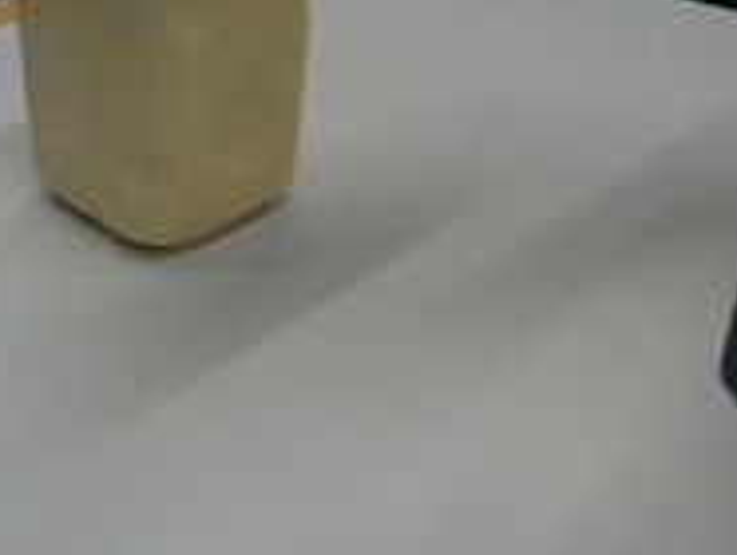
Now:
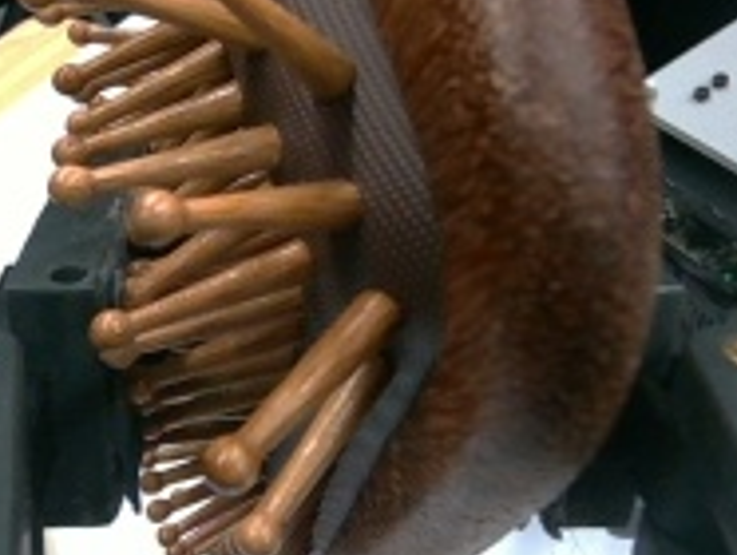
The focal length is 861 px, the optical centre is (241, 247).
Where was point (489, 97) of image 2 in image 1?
moved
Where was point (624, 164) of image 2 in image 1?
moved
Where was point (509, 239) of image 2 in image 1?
moved
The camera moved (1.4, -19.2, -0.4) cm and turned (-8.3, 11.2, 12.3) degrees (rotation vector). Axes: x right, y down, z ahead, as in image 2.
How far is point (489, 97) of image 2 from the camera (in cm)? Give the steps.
Same point in image 1: it moved, so can't triangulate
Estimated depth ≈ 5.6 cm
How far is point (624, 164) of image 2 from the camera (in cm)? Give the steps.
Same point in image 1: it moved, so can't triangulate
Estimated depth ≈ 5.5 cm
